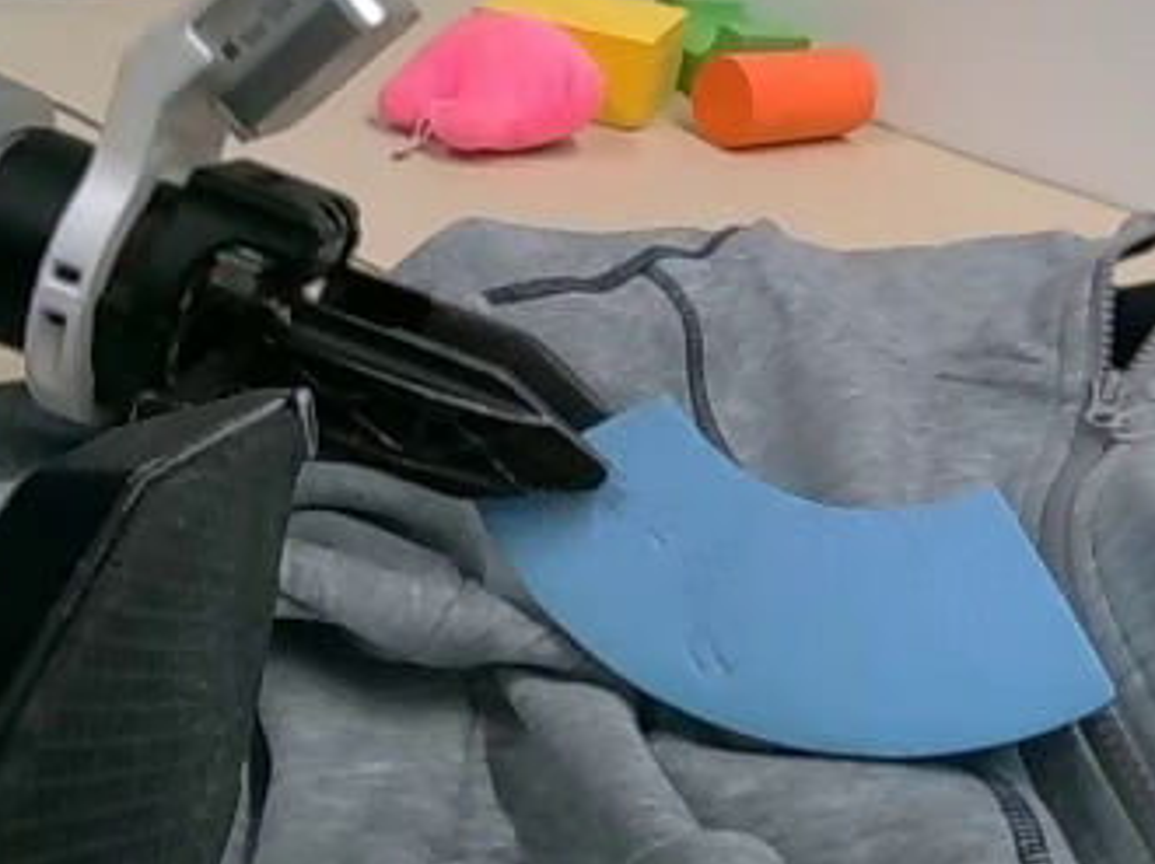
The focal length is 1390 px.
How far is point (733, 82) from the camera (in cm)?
70.3
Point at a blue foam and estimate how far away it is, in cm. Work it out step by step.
Pixel: (803, 624)
Edge pixels: (484, 506), (1108, 680)
Size in the image = sqrt((1108 - 484)**2 + (680 - 506)**2) = 648 px
True size ~ 13.4 cm
Depth = focal length * true size / size in the image = 1390 * 13.4 / 648 = 28.7 cm
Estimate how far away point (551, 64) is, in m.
0.656
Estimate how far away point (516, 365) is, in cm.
31.1
